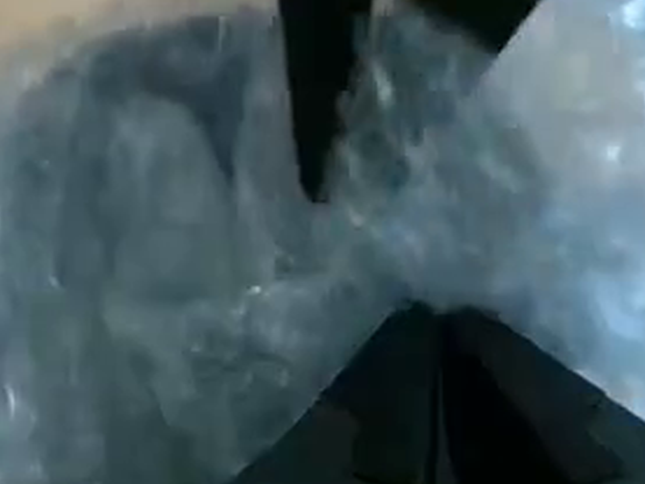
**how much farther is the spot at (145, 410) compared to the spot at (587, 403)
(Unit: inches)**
2.7 in

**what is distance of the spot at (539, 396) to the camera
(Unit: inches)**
2.9 in

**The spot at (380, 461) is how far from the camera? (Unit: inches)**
2.4 in

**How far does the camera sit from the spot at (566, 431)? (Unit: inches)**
2.6 in

